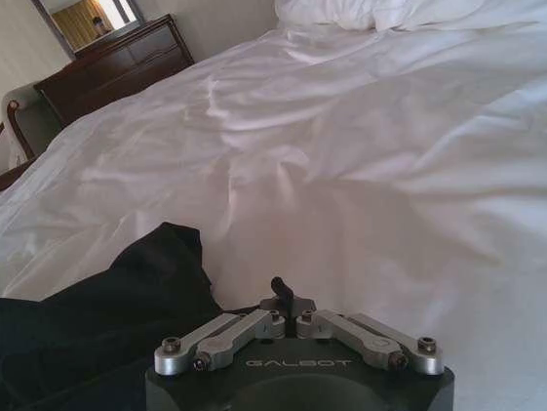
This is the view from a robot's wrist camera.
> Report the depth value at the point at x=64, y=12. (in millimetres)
3044
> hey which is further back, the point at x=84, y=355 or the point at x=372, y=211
point at x=372, y=211
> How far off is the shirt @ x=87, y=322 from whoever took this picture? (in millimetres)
277
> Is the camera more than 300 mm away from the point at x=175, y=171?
yes
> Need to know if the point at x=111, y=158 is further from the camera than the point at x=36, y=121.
no
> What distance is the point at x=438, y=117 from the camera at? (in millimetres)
334
